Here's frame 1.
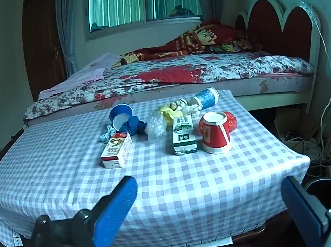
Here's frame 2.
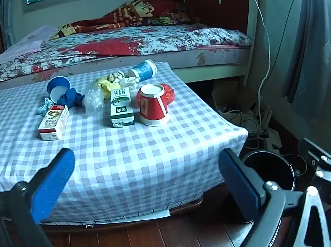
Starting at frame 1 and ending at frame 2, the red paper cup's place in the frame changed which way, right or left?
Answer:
Left.
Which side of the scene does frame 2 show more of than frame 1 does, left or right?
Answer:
Right.
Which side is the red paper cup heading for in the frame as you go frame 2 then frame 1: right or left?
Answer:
Right.
